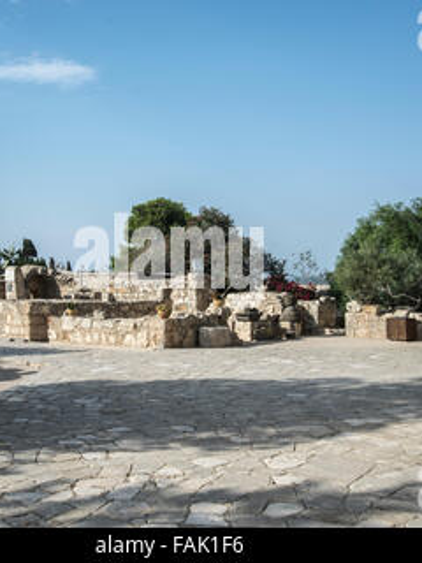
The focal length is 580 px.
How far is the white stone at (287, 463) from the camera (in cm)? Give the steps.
Edge pixels: (265, 465), (305, 459)
Physical size ≈ 30.5 cm
Size in pixels = √((305 - 265)² + (465 - 459)²) = 40 px
Distance = focal length · physical size / size in pixels = 580 · 30.5 / 40 = 442.2 cm
